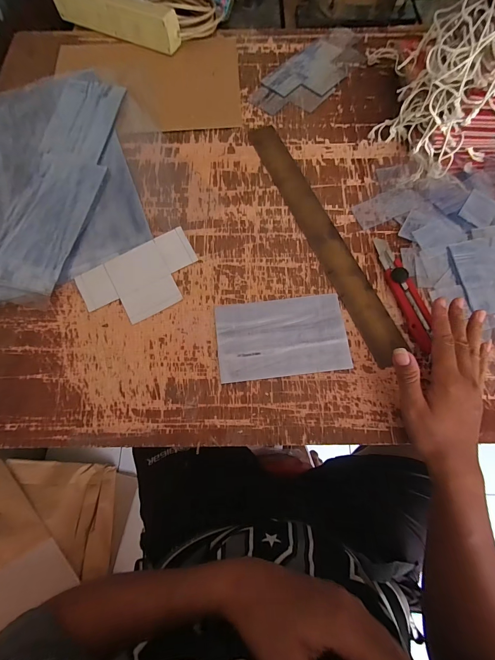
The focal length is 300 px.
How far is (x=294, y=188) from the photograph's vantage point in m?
0.475

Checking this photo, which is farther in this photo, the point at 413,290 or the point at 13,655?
the point at 413,290

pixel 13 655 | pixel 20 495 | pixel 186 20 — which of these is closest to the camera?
pixel 13 655

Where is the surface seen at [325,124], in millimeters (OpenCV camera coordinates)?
(136, -356, 519)

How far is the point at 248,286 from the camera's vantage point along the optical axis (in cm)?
42.8

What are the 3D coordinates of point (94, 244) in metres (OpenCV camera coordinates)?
(-0.228, -0.128, 0.445)

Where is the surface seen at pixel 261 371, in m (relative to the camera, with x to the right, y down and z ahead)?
(0.019, 0.055, 0.391)

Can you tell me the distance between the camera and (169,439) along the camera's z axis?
1.209 feet

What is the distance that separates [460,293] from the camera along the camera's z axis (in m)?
0.407

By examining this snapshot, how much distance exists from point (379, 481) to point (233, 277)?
0.458m

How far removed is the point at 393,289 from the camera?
413mm

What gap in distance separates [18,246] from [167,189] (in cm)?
23.2

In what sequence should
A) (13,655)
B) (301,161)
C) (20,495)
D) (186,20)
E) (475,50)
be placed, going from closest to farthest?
(13,655), (475,50), (301,161), (186,20), (20,495)

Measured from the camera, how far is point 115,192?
47.2cm

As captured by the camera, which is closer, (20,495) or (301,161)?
(301,161)

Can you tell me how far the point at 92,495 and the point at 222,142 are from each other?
1211mm

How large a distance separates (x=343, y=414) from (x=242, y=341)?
158mm

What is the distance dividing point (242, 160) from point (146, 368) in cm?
37.0

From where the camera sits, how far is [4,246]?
432 mm

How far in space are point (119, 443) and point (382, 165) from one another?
0.572 metres

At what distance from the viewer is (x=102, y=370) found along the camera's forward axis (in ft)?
1.301

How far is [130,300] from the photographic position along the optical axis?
0.422m

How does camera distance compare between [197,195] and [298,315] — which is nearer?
[298,315]
